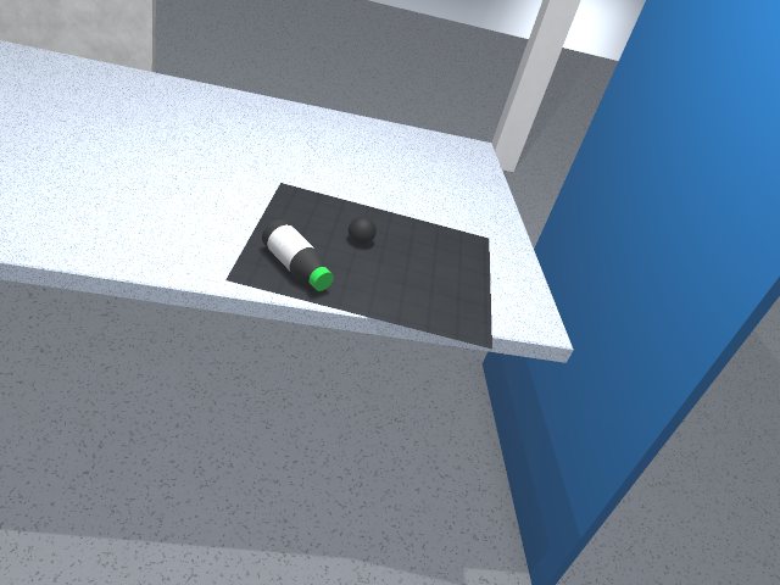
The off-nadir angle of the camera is 54 degrees.
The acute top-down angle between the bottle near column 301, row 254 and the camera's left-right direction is 50 degrees.
